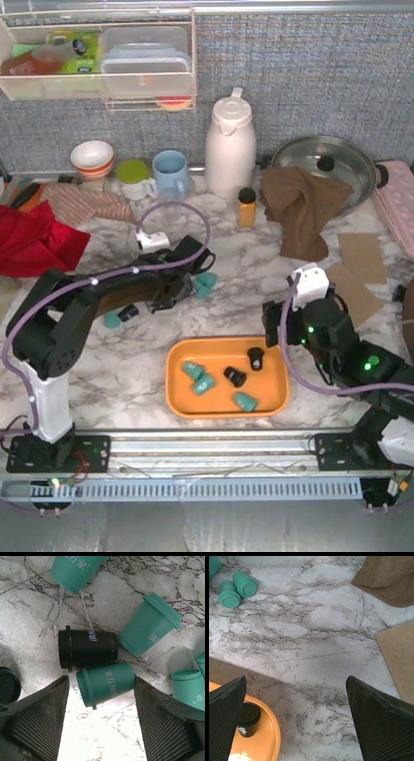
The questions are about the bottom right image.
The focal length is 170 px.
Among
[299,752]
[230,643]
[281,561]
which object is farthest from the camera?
[281,561]

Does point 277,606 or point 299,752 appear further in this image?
point 277,606

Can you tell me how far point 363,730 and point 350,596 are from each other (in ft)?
0.88

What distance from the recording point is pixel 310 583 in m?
0.33

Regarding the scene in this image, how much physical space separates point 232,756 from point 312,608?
269mm

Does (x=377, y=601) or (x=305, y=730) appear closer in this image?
(x=305, y=730)

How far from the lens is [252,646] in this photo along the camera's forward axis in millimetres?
290

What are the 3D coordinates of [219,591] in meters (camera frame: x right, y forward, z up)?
(-0.173, 0.315, 0.127)

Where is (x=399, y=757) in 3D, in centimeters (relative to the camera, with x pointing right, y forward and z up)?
(3.7, 7.4, -4.1)

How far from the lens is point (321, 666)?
288mm

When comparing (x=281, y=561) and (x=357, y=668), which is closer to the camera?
(x=357, y=668)

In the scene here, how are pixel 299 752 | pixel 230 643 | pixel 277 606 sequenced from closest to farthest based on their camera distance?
pixel 299 752
pixel 230 643
pixel 277 606

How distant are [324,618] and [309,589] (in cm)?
6.4

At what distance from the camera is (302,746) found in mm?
254

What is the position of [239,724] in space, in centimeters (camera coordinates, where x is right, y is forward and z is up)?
(-9.0, 20.9, -8.2)

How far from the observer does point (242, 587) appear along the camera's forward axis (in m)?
0.28

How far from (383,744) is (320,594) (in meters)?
0.29

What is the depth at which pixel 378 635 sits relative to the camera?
0.30 metres

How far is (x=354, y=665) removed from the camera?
29.1 cm

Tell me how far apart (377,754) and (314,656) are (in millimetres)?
207

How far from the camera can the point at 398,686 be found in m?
0.28

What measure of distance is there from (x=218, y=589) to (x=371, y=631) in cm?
29.0

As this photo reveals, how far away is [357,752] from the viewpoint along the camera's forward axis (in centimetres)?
25.6
